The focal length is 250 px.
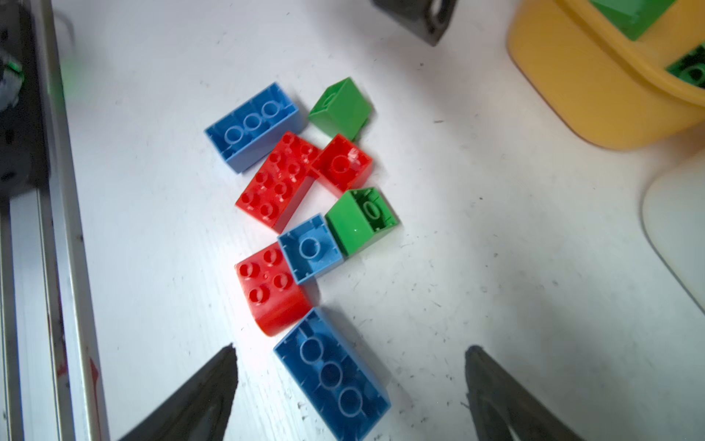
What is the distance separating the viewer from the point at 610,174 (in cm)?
18.7

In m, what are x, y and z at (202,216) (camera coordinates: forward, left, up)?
(0.187, 0.113, 0.000)

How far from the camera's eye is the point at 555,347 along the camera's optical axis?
157 millimetres

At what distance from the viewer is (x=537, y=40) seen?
182 millimetres

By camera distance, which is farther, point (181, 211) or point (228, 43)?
point (228, 43)

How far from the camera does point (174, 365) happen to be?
6.29 inches

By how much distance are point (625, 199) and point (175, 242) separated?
33.3 centimetres

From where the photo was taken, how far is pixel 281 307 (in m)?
0.15

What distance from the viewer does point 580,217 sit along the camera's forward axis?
179mm

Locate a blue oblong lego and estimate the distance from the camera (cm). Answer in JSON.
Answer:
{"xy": [331, 374], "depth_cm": 14.1}

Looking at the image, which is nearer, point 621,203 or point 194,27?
point 621,203

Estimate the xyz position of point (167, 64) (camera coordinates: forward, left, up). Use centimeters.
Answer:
(22.7, 17.0, 13.1)

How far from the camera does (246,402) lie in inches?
6.03

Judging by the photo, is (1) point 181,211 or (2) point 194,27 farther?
(2) point 194,27

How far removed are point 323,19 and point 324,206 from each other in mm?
177

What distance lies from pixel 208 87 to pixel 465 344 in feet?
0.91

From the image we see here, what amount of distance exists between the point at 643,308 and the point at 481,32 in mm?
236

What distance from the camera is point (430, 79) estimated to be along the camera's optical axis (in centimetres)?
21.5
